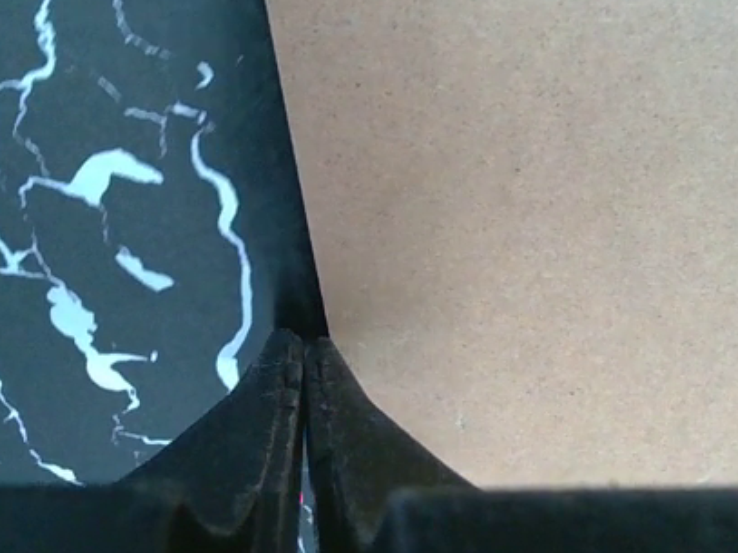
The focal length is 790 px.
1. What's the range from the camera to pixel (657,425) (mm)? Answer in a sentence.
Measured from the camera, pixel (657,425) is 161 mm away.
2. What's the distance from my viewpoint to pixel (13,448) (mm)? Answer in a sentence.
Looking through the camera, pixel (13,448) is about 170 mm away.
3. From this vantage point, how far off is pixel (285,57) (mm)? Answer in a sentence.
Pixel (285,57) sits 109 mm from the camera.
4. Pixel (136,69) is less than 80 mm from camera, true? (yes/no)
no
5. Can you tell if pixel (330,118) is more than 220 mm away from the camera? (yes/no)
no
